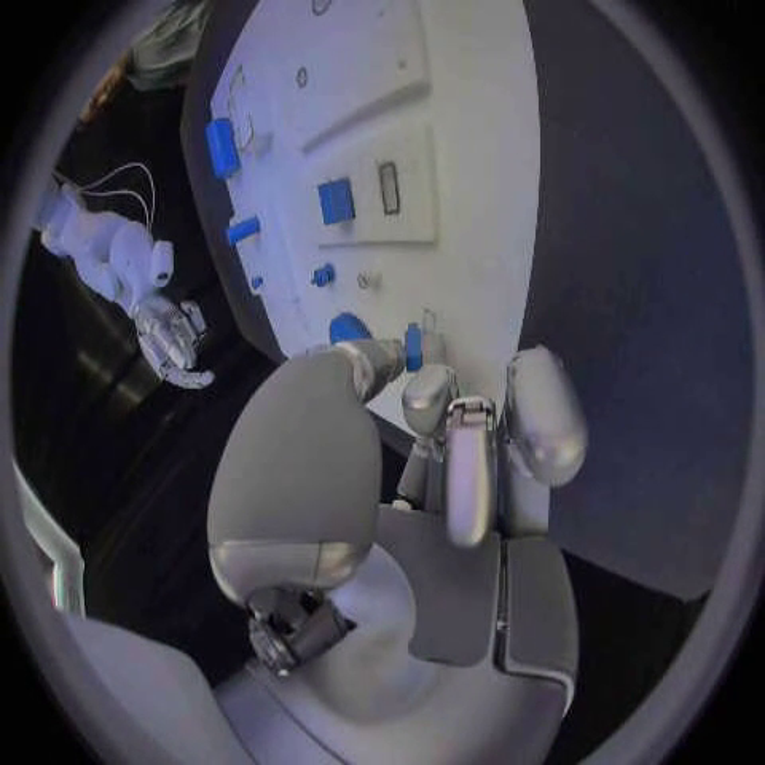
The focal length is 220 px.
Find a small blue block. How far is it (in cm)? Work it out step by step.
Location: (335, 198)
Endpoints: (333, 180), (339, 221)
Apparent size = sqrt((339 - 333)^2 + (221 - 180)^2) = 41 px
Physical size: about 2.3 cm
Depth = focal length * physical size / apparent size = 220 * 2.3 / 41 = 12.3 cm
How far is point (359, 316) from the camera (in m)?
0.200
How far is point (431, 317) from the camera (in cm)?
15.3
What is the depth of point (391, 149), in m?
0.092
